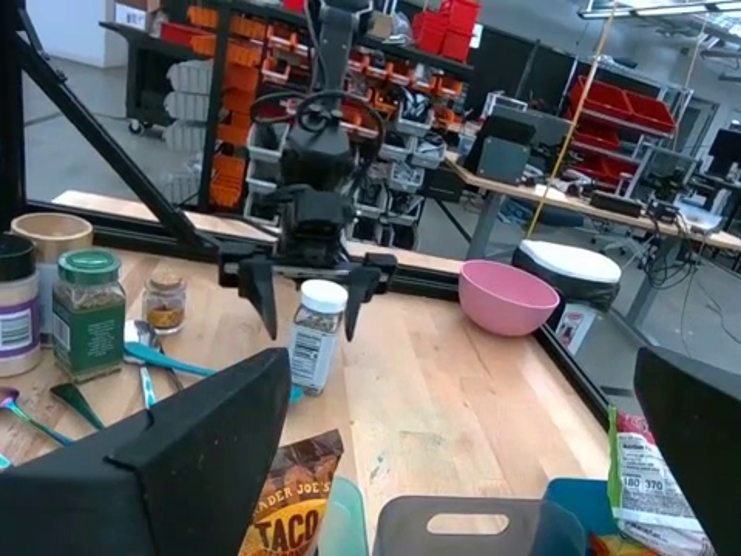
Which way, left or right in the image, would the white lid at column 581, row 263 be shoved if the green-lidded jar were pushed straight into it? Answer in JSON. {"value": "right"}
Would shoving the white lid rightward bring it closer to the middle of the picture? Answer in JSON. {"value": "no"}
If the green-lidded jar gets picked up only if it is not farther from the camera than the white lid, does the green-lidded jar get picked up? Answer in JSON. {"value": "yes"}
Drawing a vertical line through the green-lidded jar, how many of the brown snack pouch and the green-lidded jar lie strictly to its right in the picture: one or none? Answer in JSON. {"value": "one"}
First claim: the green-lidded jar is not nearer the camera than the white lid. Second claim: the white lid is not nearer the camera than the green-lidded jar. Which is mistaken, the first claim or the second claim? Answer in JSON. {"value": "the first claim"}
